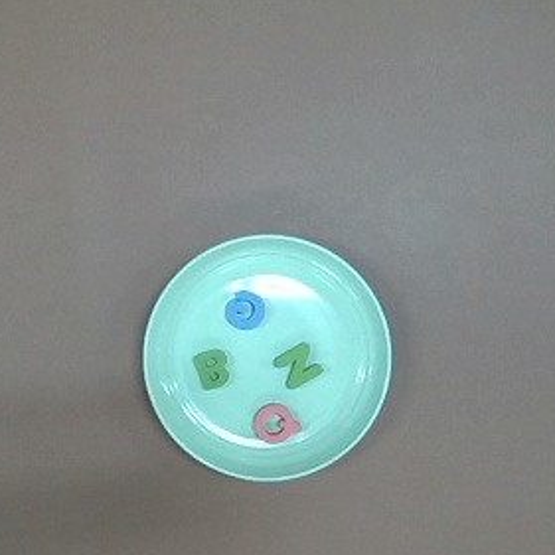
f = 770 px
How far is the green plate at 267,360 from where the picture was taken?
63.2 centimeters

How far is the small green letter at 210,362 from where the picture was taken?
63.2 centimeters

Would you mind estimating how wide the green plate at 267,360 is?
19.6 centimeters

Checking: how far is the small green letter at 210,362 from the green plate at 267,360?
4.7 centimeters

